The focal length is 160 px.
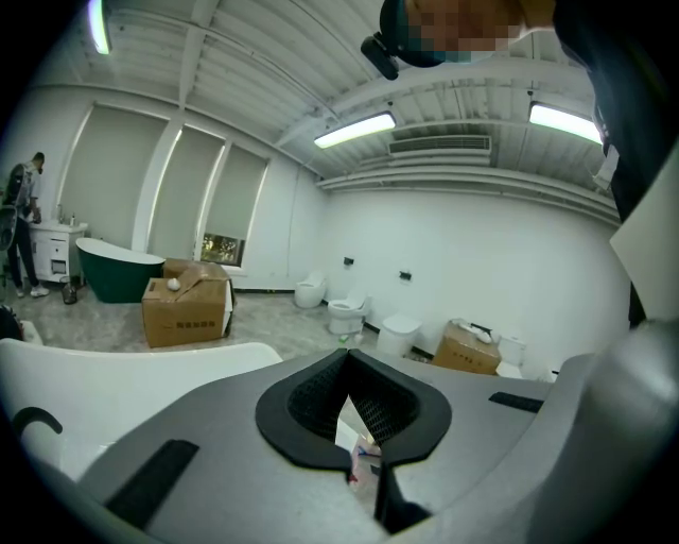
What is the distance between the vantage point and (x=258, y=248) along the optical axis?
2727 millimetres

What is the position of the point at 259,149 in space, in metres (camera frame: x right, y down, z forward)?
(-1.491, -2.221, 2.292)

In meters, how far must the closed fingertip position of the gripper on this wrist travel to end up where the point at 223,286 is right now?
1.579

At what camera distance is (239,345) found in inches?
26.53

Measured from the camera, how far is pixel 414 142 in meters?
1.526

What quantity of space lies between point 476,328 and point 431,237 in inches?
53.74

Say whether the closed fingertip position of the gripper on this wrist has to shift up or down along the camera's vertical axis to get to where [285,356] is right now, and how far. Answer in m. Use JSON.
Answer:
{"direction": "down", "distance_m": 0.784}

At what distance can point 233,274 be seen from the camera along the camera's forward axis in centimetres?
248.5

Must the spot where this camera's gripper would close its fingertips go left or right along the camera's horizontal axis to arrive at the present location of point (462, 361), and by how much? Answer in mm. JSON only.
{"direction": "right", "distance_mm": 1050}

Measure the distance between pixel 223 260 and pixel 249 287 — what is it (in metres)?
0.672

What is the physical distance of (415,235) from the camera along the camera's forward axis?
227.1 cm

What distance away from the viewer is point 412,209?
2.309 meters

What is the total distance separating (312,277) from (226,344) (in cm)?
194.5

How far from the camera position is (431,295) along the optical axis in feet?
6.816

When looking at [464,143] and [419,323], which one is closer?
[464,143]

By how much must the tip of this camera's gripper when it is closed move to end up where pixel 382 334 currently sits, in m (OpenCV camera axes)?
(0.459, 0.663, 1.642)

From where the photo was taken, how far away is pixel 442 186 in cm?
195.9

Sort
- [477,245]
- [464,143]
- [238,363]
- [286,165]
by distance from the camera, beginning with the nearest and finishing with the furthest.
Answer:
1. [238,363]
2. [464,143]
3. [477,245]
4. [286,165]

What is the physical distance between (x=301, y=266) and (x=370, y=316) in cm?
177.2

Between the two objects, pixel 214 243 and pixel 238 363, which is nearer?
pixel 238 363

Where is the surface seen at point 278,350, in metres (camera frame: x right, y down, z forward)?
(-0.652, 0.802, 1.491)

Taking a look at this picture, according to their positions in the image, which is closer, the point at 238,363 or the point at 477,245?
the point at 238,363

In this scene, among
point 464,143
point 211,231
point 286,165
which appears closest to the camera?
point 464,143

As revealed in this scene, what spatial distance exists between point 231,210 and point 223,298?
5.971 feet

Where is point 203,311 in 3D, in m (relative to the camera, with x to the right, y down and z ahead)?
(-1.203, 0.345, 1.115)

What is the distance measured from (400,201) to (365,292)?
5.251 feet

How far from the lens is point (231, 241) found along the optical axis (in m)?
2.424
